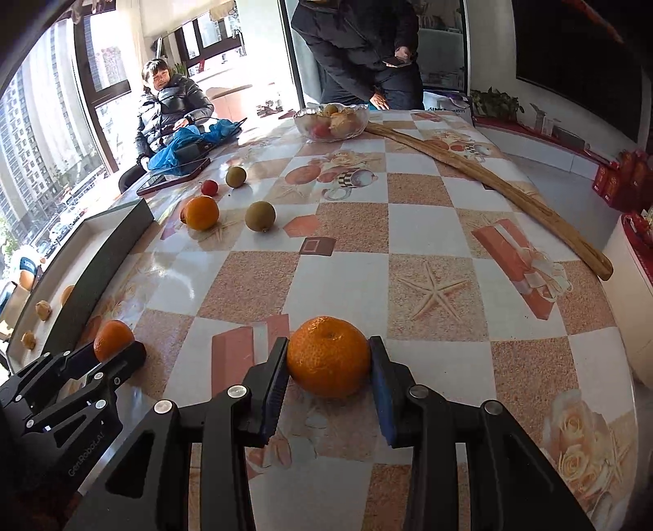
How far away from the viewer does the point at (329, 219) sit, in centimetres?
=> approximately 20.9 centimetres
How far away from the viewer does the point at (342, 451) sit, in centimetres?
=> approximately 9.5 centimetres
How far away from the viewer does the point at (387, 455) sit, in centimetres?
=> approximately 9.1 centimetres
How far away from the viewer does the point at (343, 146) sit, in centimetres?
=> approximately 33.3 centimetres
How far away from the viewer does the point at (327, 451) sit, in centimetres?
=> approximately 9.6 centimetres
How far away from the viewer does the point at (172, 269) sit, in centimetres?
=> approximately 19.6 centimetres
